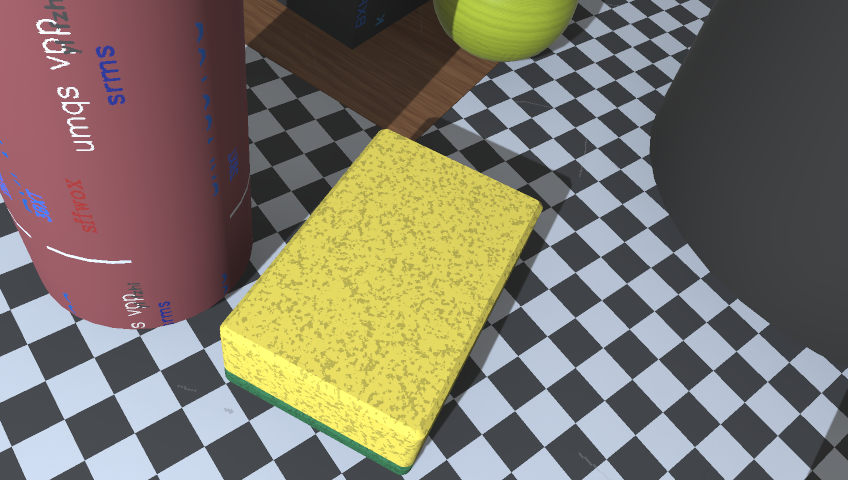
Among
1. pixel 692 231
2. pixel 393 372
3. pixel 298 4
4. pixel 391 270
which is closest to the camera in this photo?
pixel 393 372

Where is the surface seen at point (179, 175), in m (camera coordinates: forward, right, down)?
(0.178, -0.062, -0.016)

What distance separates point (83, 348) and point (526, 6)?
216mm

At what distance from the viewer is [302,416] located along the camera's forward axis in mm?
217

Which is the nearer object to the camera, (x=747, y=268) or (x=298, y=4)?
(x=747, y=268)

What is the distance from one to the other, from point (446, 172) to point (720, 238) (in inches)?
4.48

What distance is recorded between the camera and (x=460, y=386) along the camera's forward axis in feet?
0.78

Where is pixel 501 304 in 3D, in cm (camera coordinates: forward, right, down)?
(26.0, 2.9, 2.4)

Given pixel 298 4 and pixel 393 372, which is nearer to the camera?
pixel 393 372

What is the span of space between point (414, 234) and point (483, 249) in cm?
2.3

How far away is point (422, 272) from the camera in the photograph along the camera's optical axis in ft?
0.74

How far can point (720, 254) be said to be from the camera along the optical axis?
0.917 feet

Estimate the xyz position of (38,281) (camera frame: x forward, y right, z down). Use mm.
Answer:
(235, -128, 14)

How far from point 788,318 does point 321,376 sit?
0.598 feet

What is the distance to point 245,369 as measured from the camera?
0.21m

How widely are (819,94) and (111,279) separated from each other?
223 mm

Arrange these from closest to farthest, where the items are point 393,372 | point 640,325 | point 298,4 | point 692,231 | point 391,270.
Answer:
point 393,372
point 391,270
point 640,325
point 692,231
point 298,4

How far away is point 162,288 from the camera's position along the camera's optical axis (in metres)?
0.21

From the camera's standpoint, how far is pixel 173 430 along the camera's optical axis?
213mm

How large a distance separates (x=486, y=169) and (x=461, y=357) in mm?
114

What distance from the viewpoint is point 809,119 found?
228mm

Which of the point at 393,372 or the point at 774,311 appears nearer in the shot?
the point at 393,372

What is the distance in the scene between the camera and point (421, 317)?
0.21 meters
